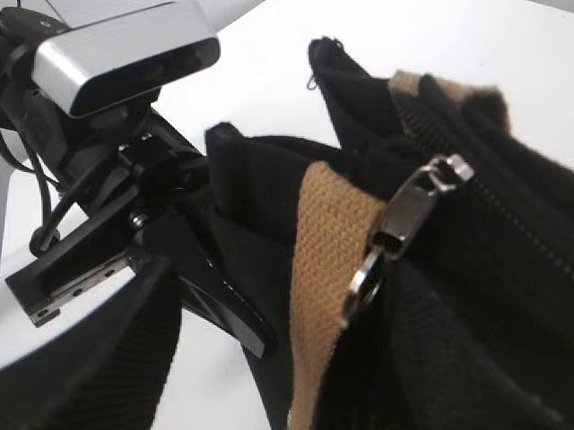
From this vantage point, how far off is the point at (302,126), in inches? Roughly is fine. 17 in
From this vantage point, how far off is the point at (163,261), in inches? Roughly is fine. 5 in
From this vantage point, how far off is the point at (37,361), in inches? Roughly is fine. 3 in
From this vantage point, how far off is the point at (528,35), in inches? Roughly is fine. 15 in
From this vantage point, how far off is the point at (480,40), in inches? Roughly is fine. 16 in
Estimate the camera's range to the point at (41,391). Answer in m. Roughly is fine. 0.06 m
